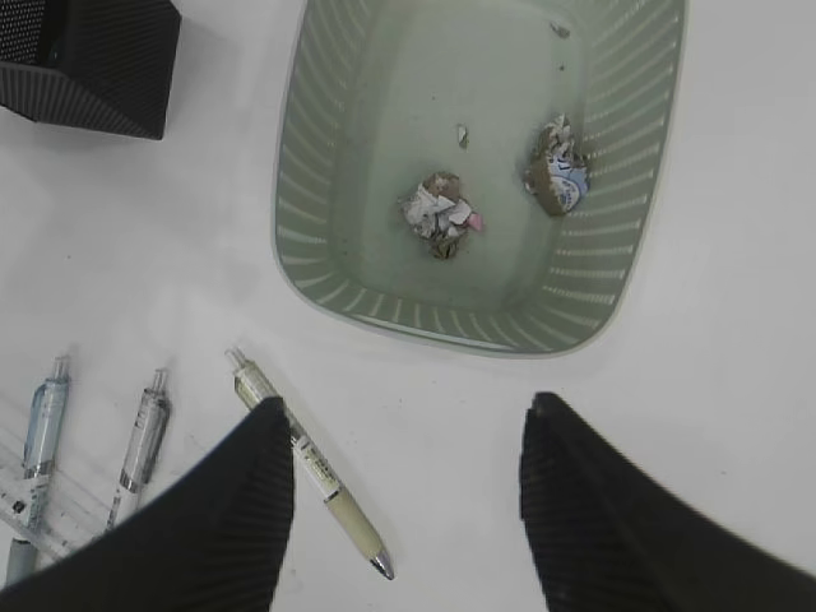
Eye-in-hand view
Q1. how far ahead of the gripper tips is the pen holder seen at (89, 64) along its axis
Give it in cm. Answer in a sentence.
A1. The approach depth from the fingertips to the pen holder seen at (89, 64) is about 17.3 centimeters.

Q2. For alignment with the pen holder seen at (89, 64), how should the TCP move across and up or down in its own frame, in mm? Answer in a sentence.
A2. The alignment correction needed for the pen holder seen at (89, 64) in the gripper's frame is 124 millimeters left and 48 millimeters up.

